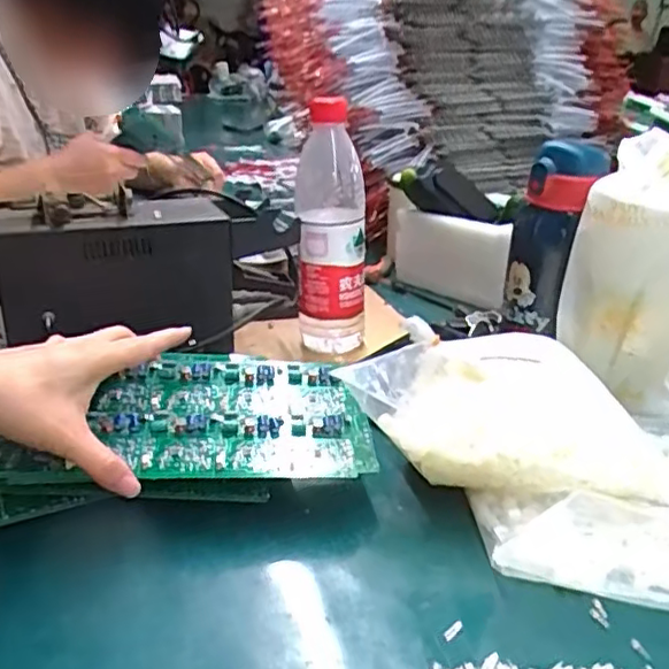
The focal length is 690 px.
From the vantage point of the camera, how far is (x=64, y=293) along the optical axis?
22.16 inches

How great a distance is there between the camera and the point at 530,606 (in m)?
0.39

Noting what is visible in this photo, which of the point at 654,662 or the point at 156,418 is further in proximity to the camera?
the point at 156,418

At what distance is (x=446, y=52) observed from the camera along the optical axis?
928 millimetres

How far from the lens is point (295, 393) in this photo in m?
0.49

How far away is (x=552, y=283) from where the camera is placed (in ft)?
1.96

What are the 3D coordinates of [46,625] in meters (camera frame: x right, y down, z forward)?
(-0.153, 0.154, 0.366)

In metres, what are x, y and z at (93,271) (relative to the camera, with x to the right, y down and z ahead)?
(-0.191, -0.050, 0.548)

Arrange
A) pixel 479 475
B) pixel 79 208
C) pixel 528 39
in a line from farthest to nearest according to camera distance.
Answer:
pixel 528 39, pixel 79 208, pixel 479 475

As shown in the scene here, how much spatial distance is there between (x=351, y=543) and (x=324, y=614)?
0.211 ft

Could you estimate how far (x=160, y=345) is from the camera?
46.8 cm

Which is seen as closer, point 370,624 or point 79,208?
point 370,624

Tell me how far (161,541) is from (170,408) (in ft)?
0.28

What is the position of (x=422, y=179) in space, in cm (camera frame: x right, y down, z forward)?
(10.3, -18.1, 81.0)

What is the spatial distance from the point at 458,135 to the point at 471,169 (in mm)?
56

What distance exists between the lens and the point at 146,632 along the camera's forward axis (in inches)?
14.17

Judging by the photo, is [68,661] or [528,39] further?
[528,39]

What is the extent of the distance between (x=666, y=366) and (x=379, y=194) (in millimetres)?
565

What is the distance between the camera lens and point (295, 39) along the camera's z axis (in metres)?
1.09

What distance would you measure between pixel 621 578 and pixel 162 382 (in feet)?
1.04

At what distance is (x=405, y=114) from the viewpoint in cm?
97.8

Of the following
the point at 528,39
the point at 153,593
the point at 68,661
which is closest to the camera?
the point at 68,661

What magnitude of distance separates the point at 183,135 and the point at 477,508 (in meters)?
2.19
